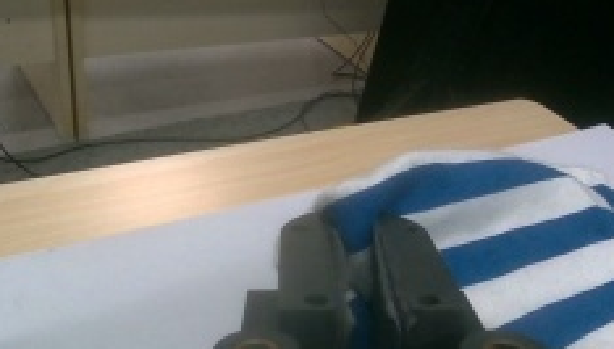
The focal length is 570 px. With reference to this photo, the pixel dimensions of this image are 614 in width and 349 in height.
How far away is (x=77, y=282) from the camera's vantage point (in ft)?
1.072

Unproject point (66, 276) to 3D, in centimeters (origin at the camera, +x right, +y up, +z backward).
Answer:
(-14.1, -6.0, -32.7)

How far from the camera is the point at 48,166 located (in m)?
1.420

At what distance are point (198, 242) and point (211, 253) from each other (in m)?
0.012

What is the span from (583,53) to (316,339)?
4.599 ft

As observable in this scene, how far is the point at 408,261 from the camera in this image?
8.9 cm

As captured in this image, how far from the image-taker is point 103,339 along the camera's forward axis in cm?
29.8

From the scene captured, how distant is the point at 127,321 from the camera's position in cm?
31.1

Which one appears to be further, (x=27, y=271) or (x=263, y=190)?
(x=263, y=190)

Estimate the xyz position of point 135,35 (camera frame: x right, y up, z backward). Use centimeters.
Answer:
(-42.9, 34.4, -144.1)

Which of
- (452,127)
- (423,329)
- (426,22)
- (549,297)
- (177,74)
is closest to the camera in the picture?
(423,329)

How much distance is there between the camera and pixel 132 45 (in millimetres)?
1458

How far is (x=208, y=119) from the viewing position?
175.3 centimetres

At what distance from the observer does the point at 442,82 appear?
5.070 feet

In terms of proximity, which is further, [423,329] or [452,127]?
[452,127]

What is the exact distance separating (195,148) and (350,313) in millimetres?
1561

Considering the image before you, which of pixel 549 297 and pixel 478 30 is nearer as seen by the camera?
pixel 549 297

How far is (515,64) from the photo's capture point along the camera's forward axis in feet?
4.802

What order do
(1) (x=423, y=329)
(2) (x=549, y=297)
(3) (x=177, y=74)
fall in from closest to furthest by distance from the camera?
1. (1) (x=423, y=329)
2. (2) (x=549, y=297)
3. (3) (x=177, y=74)

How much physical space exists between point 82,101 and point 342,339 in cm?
152.6

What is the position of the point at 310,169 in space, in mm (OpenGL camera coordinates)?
(3, 4, -507)

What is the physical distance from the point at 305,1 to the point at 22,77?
86.2 cm

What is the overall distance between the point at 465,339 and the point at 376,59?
1451 millimetres
